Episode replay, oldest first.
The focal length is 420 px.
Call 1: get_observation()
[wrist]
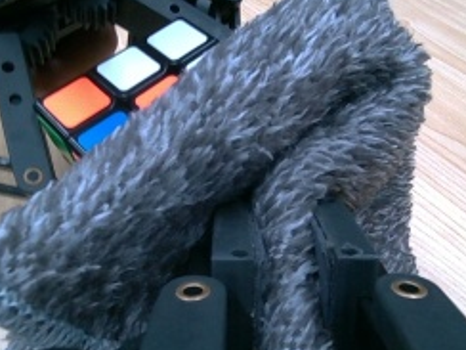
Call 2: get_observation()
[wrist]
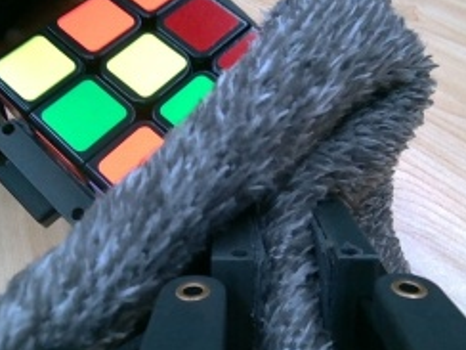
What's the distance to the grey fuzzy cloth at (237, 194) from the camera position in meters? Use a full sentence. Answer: The estimated depth of the grey fuzzy cloth at (237, 194) from the camera is 0.082 m.
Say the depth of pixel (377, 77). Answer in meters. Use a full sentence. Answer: Measured from the camera, pixel (377, 77) is 0.091 m away.
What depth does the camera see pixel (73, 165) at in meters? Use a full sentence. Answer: Pixel (73, 165) lies at roughly 0.104 m from the camera.
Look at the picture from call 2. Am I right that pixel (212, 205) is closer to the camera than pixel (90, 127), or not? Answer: yep
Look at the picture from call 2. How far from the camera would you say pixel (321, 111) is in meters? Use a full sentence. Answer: Relative to the camera, pixel (321, 111) sits at a depth of 0.086 m.
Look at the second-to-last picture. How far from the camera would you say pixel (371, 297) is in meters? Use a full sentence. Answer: Pixel (371, 297) appears at a camera distance of 0.071 m.
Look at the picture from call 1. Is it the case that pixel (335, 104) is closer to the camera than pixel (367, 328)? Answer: nope
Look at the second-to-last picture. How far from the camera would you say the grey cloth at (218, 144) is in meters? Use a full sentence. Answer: From the look of it, the grey cloth at (218, 144) is 0.083 m from the camera.
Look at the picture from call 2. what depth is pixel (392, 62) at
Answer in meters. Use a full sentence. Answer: The z-distance from the camera to pixel (392, 62) is 0.092 m.
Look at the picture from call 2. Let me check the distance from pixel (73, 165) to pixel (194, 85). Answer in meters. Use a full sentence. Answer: The estimated distance from pixel (194, 85) to pixel (73, 165) is 0.038 m.
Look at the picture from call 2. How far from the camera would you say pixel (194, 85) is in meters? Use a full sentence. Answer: Seen from the camera, pixel (194, 85) lies at a depth of 0.116 m.
